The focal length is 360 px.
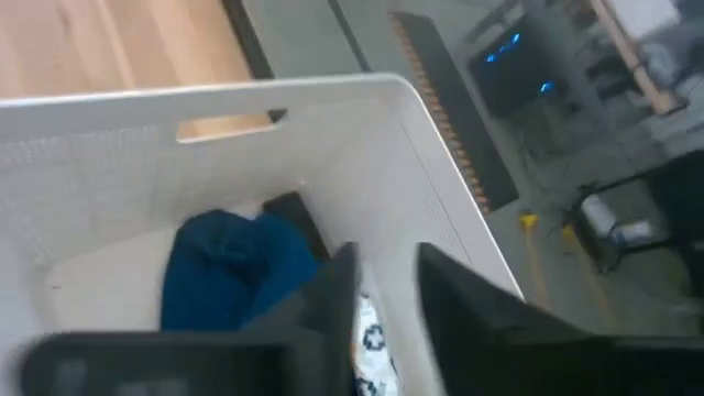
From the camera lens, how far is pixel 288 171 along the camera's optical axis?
370 millimetres

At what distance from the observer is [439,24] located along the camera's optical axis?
8.831 feet

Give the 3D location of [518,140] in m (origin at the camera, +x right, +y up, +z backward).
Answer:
(1.298, 0.436, -2.733)

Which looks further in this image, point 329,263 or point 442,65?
point 442,65

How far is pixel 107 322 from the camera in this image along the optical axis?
304mm

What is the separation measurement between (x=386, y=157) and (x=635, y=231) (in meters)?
3.17

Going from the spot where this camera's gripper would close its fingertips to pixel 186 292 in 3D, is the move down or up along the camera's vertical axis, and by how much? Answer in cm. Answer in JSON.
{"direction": "down", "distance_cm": 6.9}

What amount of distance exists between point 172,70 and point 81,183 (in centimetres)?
24.8

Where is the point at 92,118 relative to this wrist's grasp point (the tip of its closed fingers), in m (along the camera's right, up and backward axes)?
(-0.138, 0.058, -0.067)

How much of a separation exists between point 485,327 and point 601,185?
348.6cm

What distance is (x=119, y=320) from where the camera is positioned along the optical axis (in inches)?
12.14

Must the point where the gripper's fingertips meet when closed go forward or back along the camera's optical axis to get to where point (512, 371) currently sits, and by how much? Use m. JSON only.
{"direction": "back", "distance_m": 0.052}

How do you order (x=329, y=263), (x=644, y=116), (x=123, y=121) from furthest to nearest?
1. (x=644, y=116)
2. (x=123, y=121)
3. (x=329, y=263)

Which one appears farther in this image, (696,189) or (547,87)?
(547,87)

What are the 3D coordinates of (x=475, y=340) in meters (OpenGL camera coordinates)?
(0.025, -0.028, -0.070)

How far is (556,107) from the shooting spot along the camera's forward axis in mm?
3054

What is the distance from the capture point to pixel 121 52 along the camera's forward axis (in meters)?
0.40

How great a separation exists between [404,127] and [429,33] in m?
2.57

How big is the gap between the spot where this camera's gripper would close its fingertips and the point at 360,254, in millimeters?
301

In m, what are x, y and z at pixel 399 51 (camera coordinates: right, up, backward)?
(0.321, 0.935, -2.283)

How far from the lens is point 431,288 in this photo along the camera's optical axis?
9.5cm

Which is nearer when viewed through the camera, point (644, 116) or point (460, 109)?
point (460, 109)

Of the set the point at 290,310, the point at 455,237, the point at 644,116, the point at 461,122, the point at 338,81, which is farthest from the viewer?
the point at 644,116

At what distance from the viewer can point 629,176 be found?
297.8cm

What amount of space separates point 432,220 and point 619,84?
3.31 meters

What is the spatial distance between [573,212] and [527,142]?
63.7cm

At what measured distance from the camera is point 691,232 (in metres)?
2.67
